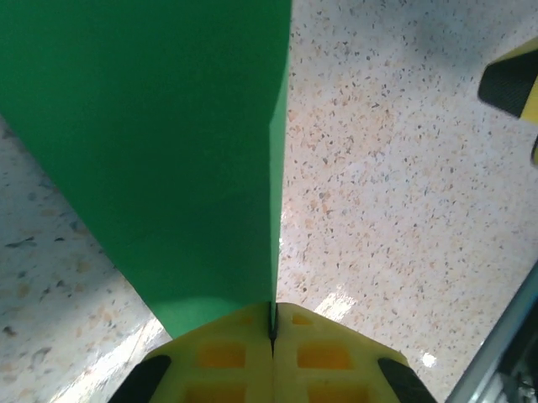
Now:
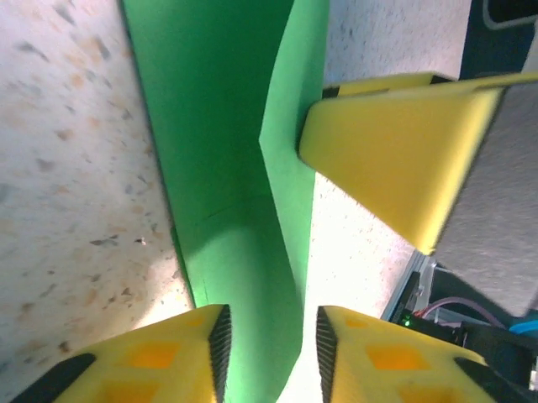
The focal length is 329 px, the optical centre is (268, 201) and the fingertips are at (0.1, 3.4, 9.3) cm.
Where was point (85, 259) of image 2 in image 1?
[5, 260]
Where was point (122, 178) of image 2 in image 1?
[21, 189]
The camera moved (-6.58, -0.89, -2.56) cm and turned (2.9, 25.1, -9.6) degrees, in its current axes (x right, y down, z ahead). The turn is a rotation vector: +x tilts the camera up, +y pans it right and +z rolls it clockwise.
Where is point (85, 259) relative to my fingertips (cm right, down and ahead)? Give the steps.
Match in image 1: (5, 260)
Lens distortion: small
Without the rotation = (5, 260) rotated by (-2.9, -25.1, 9.6) degrees = (-423, 232)
Parallax in x = -423 - 85 = -508 px
Pixels from centre = -423 - 268 = -691 px
Depth = (focal length * move right - pixels from centre * move ahead) / parallax = (329 * (-6.58) - (-691) * (-2.56)) / (-508) = (-2164.82 - 1768.96) / (-508) = -3933.78 / (-508) = 7.7 cm
Right of the camera = (x - centre x) * depth / focal length = (85 - 268) * 7.7 / 329 = -4.3 cm
Down from the camera = (y - centre y) * depth / focal length = (259 - 201) * 7.7 / 329 = 1.4 cm
Offset = (right, down, depth) - fingertips = (-4.3, 1.4, 7.7) - (0.1, 3.4, 9.3) = (-4.4, -2.0, -1.6) cm
Would the fingertips close on that exact spot? no
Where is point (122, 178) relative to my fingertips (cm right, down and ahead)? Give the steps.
Match in image 1: (21, 189)
Lens distortion: small
Without the rotation = (21, 189) rotated by (-2.9, -25.1, 9.6) degrees = (-336, 117)
Parallax in x = -336 - 122 = -458 px
Pixels from centre = -336 - 268 = -604 px
Depth = (focal length * move right - pixels from centre * move ahead) / parallax = (329 * (-6.58) - (-604) * (-2.56)) / (-458) = (-2164.82 - 1546.24) / (-458) = -3711.06 / (-458) = 8.1 cm
Right of the camera = (x - centre x) * depth / focal length = (122 - 268) * 8.1 / 329 = -3.6 cm
Down from the camera = (y - centre y) * depth / focal length = (178 - 201) * 8.1 / 329 = -0.6 cm
Offset = (right, down, depth) - fingertips = (-3.6, -0.6, 8.1) - (0.1, 3.4, 9.3) = (-3.7, -4.0, -1.2) cm
Would the fingertips close on that exact spot? no
